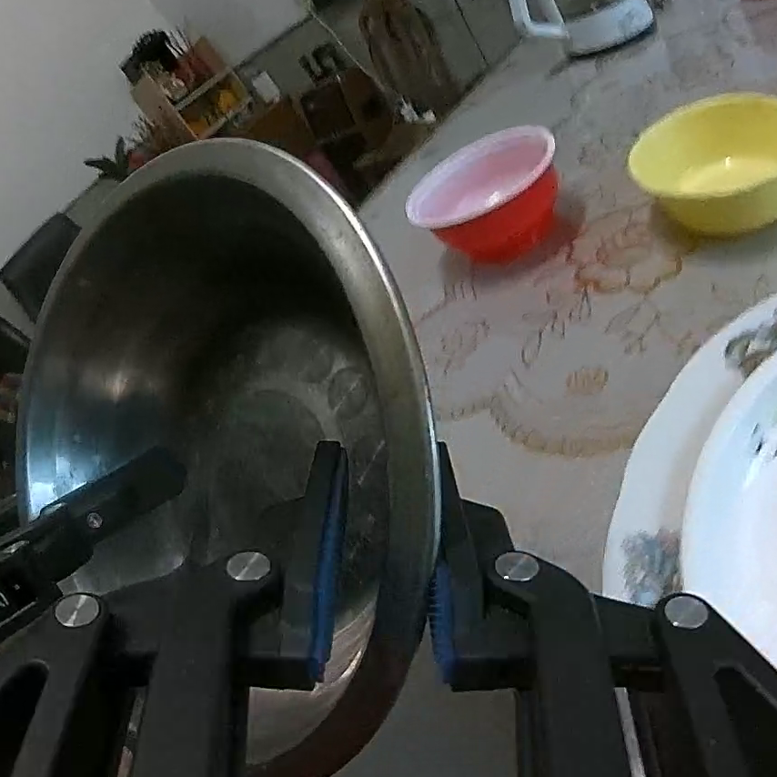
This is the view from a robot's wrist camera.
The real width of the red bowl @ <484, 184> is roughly 88 millimetres.
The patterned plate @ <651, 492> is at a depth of 152 millimetres.
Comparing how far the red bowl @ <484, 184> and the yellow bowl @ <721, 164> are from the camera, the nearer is the yellow bowl.
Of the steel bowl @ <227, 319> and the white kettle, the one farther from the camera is the white kettle.
